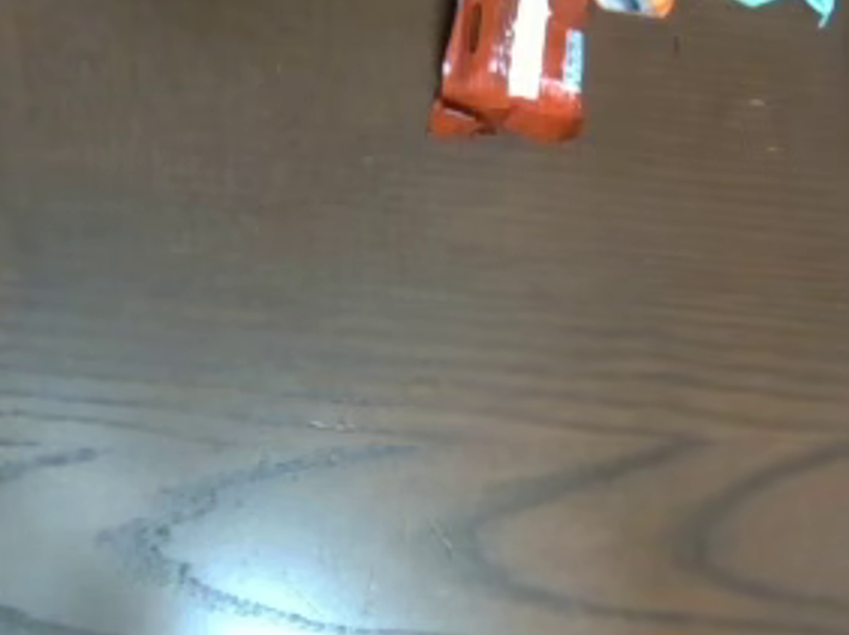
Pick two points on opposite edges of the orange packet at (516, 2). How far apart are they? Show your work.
True span ≈ 3.9 cm
Endpoints: (461, 0), (585, 6)
Span in pixels = √((585 − 461)² + (6 − 0)²) = 124 px
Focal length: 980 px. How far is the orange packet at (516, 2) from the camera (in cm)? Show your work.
Depth = focal length × true span / span in pixels = 980 × 3.9 / 124 = 30.8 cm
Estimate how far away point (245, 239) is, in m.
0.33
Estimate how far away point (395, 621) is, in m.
0.37
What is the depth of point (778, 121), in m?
0.36
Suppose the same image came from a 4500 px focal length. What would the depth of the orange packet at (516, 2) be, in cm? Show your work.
Depth = focal length × true span / span in pixels = 4500 × 3.9 / 124 = 141.5 cm
